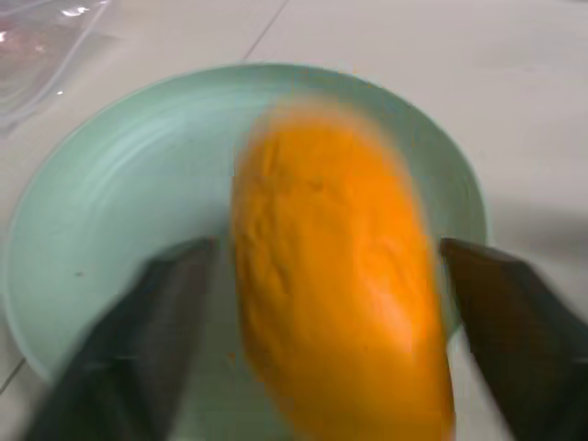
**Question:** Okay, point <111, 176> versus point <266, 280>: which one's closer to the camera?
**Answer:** Point <266, 280> is closest.

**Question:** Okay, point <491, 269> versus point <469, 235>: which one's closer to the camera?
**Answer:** Point <491, 269> is closest.

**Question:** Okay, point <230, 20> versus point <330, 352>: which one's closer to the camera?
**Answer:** Point <330, 352> is closest.

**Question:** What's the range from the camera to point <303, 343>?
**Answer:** Depth: 0.071 meters.

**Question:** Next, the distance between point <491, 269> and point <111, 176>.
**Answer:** It comes to 0.173 meters.

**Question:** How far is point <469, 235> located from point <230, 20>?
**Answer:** About 0.261 meters.

